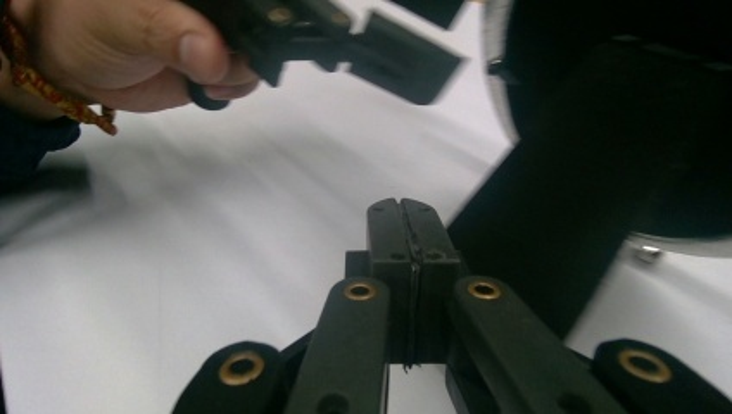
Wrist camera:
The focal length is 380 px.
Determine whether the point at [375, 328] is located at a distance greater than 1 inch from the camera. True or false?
True
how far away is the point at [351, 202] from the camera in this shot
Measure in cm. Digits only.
22
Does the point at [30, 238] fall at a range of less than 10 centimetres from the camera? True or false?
False
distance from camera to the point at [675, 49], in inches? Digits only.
5
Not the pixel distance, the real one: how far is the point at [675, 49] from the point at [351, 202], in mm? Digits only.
158
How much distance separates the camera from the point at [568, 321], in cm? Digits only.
9
